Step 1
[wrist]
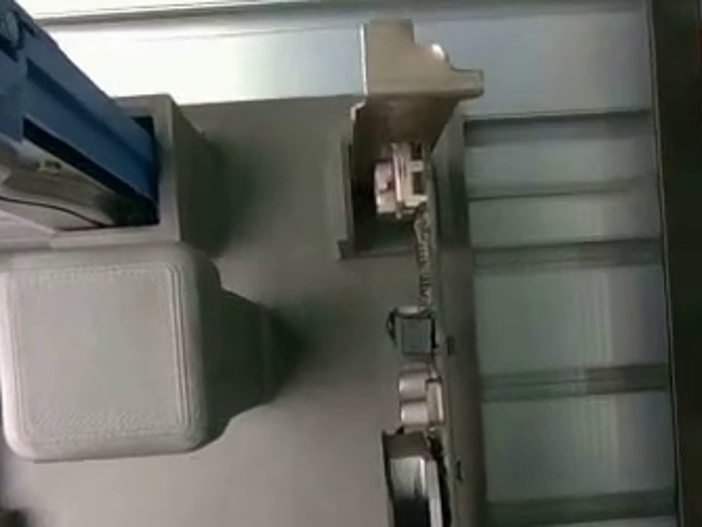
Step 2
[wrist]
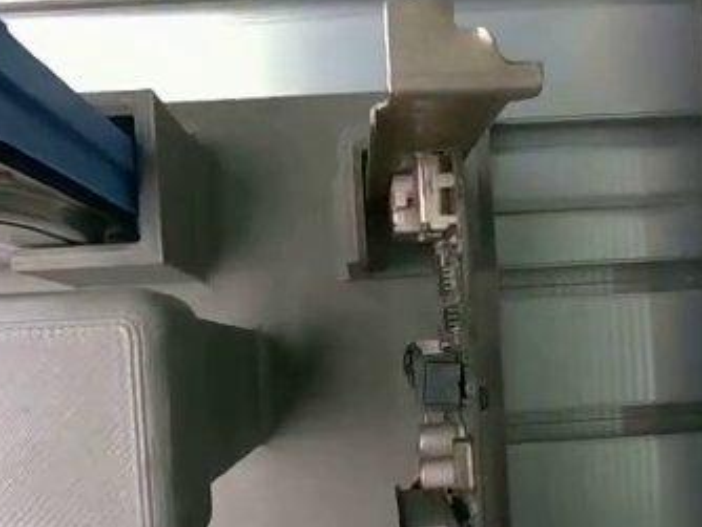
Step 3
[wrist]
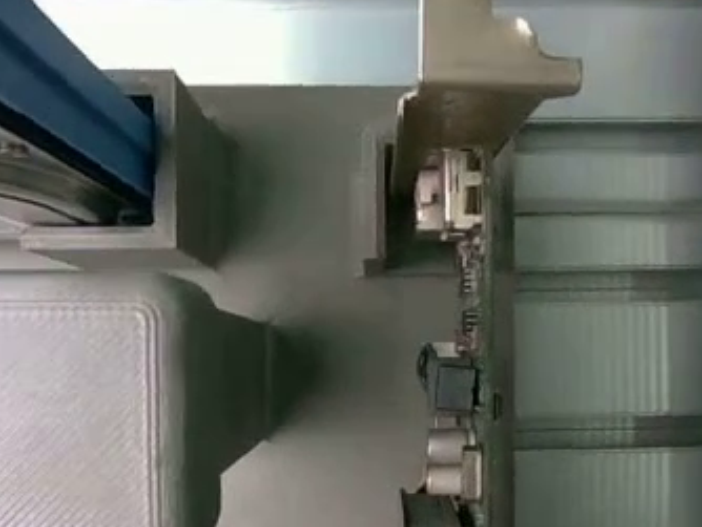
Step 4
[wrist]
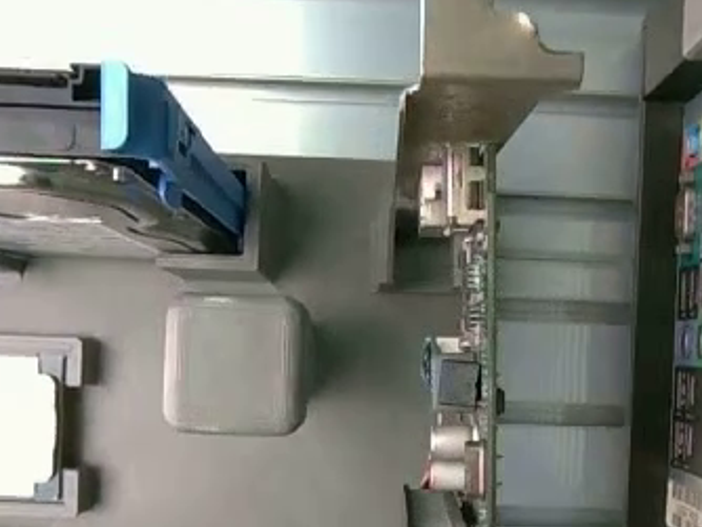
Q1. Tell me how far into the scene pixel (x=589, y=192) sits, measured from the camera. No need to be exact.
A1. approx. 316 mm

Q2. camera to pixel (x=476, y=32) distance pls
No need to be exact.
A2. approx. 123 mm

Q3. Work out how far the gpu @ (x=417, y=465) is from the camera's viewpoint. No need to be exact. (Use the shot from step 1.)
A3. approx. 172 mm

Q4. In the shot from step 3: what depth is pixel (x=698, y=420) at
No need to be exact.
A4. approx. 213 mm

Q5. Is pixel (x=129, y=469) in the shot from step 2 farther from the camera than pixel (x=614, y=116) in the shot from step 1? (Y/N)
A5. N

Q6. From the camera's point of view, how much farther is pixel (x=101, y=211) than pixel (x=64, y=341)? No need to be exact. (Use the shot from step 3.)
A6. approx. 101 mm

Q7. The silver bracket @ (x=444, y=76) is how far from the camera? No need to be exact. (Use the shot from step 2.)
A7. approx. 104 mm

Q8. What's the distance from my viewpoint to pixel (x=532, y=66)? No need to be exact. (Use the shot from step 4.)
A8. approx. 120 mm

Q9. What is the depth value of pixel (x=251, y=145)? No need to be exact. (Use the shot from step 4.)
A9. approx. 326 mm

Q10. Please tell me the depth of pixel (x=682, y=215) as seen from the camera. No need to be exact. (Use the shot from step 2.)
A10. approx. 223 mm

